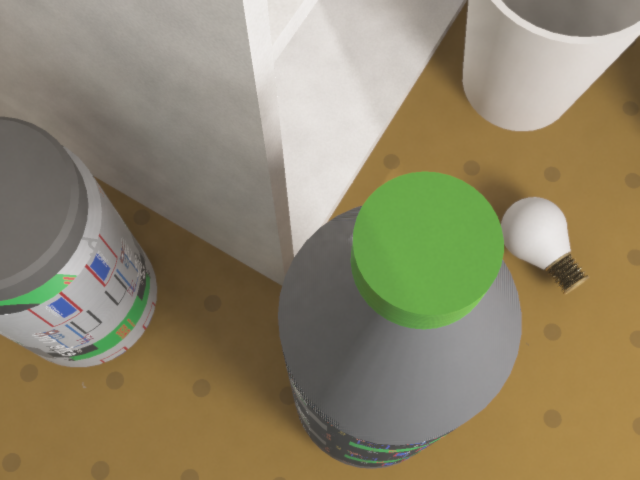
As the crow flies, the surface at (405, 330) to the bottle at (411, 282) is 2.3 cm.
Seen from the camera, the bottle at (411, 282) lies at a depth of 16.2 cm.
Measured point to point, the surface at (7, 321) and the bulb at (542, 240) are 21.7 cm apart.
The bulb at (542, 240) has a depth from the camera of 35.7 cm.
